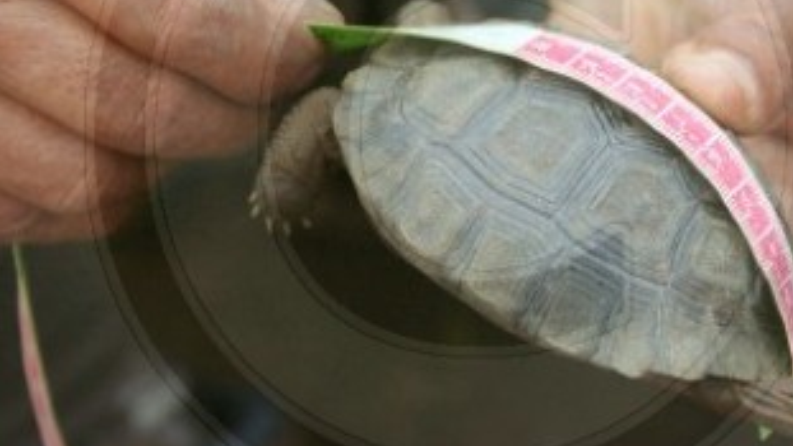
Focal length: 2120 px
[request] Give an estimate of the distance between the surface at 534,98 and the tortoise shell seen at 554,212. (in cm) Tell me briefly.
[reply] About 2.4 cm, straight-line.
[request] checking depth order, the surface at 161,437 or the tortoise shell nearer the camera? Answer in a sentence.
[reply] That would be the tortoise shell.
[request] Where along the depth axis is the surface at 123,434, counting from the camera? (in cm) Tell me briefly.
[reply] Approximately 58.5 cm.
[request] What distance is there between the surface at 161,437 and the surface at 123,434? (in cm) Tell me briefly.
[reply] Straight line: 1.2 cm.
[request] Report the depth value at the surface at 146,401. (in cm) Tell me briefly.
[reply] About 57.9 cm.
